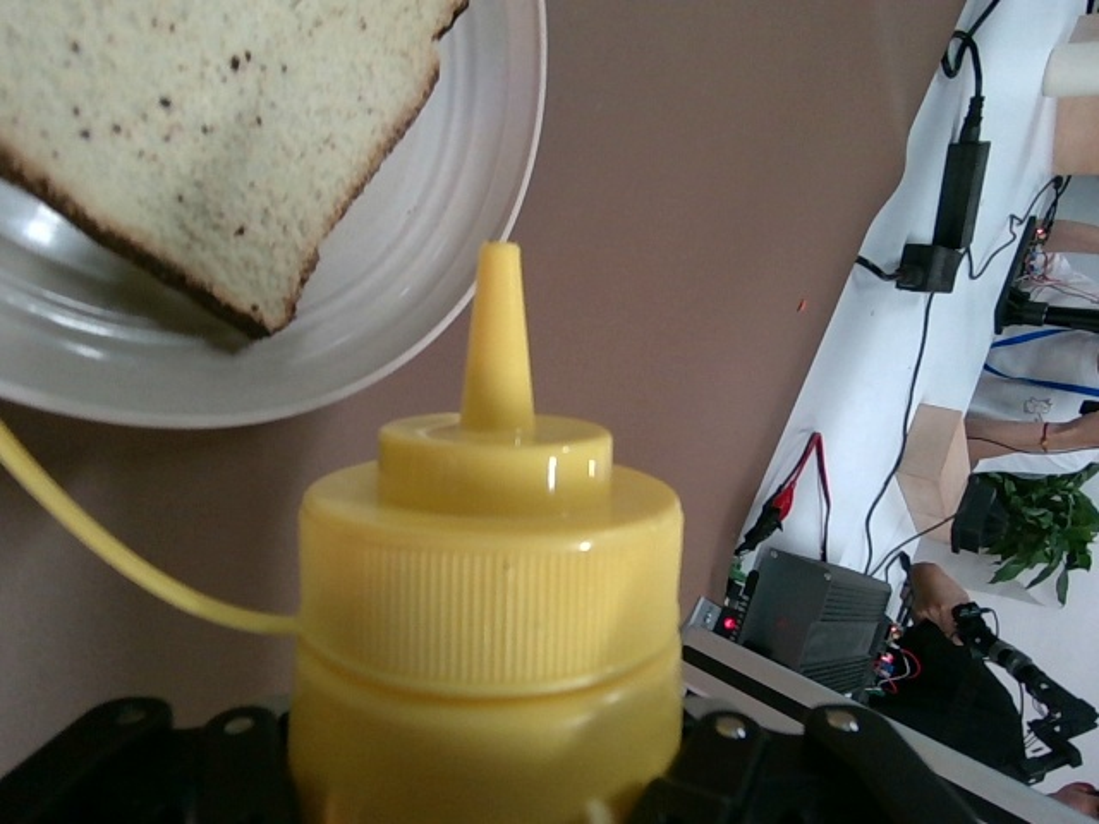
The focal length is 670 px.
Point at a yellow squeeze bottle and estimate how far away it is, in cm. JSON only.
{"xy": [486, 678], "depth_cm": 7.7}
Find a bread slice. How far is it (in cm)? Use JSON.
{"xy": [203, 133], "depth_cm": 15.4}
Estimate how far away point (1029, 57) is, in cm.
84.5
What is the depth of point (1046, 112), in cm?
101.5
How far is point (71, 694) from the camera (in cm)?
17.8
